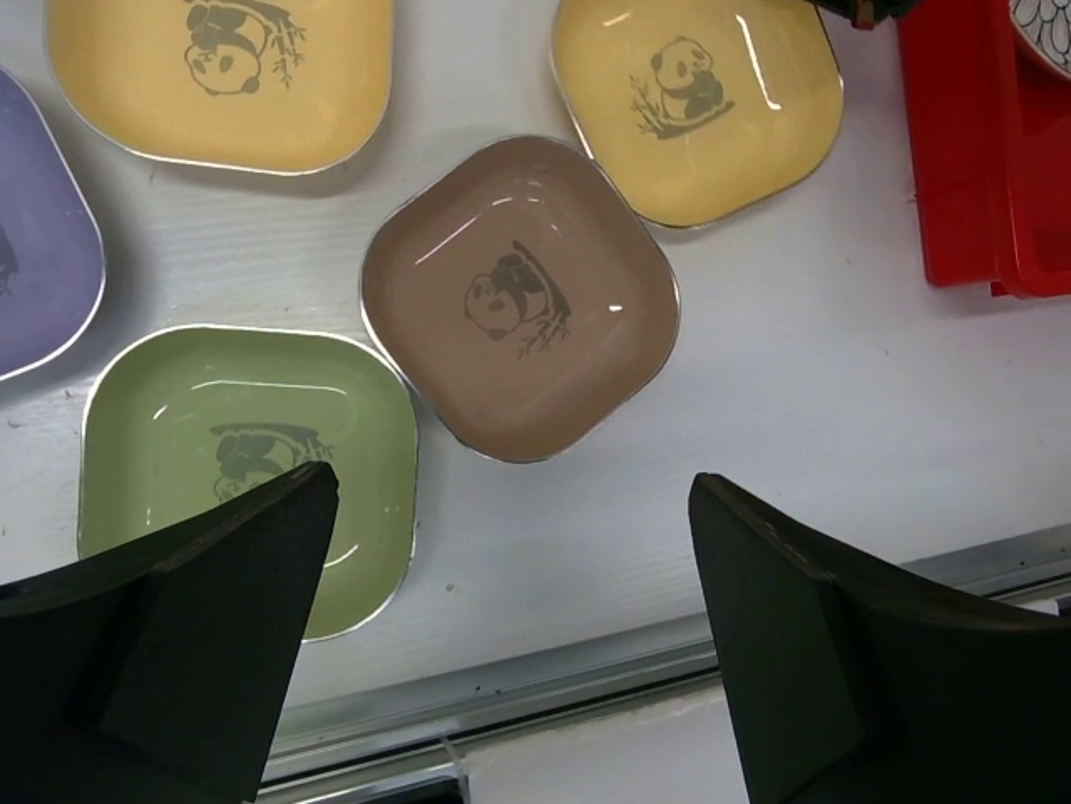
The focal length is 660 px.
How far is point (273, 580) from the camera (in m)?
0.118
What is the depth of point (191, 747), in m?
0.091
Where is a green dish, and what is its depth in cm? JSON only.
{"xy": [203, 411], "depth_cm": 31.7}
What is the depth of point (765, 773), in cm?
10.0
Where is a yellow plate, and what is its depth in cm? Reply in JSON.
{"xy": [255, 84], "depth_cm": 32.2}
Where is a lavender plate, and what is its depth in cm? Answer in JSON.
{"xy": [51, 235], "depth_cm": 29.9}
